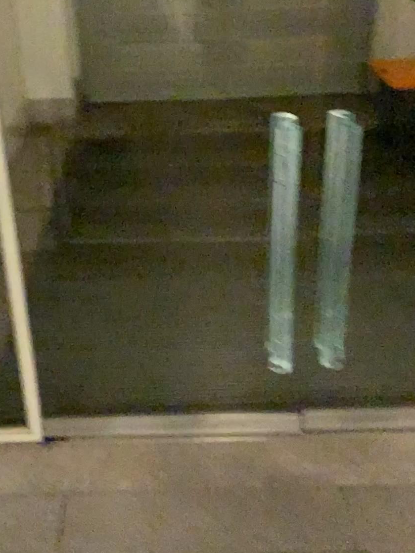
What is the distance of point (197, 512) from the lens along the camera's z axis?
3.36m

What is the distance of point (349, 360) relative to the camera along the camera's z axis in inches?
170

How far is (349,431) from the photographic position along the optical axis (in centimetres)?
381

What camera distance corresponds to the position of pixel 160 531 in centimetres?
326

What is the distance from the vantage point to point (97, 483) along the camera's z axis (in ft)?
11.5

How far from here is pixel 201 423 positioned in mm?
3772

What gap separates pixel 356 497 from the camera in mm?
3454

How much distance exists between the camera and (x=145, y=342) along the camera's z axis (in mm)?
4499

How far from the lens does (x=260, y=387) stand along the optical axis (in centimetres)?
404
